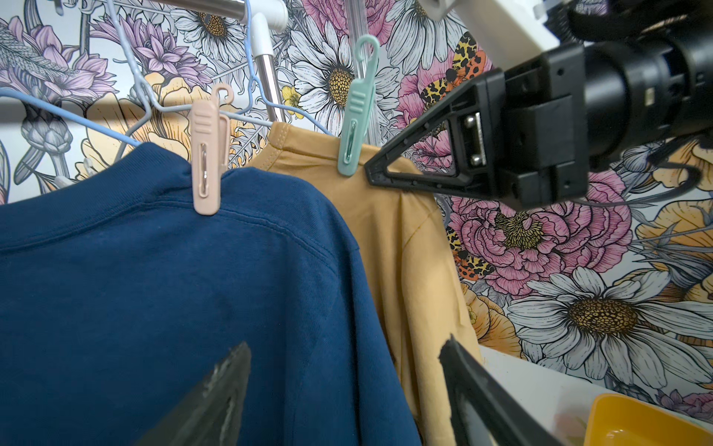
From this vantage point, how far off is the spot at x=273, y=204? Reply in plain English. Its depth is about 0.146 metres.
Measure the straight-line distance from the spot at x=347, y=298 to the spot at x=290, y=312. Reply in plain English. I'd say 0.034 metres.
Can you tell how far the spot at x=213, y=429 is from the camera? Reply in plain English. 0.065 metres.
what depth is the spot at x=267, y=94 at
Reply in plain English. That's 0.279 metres.
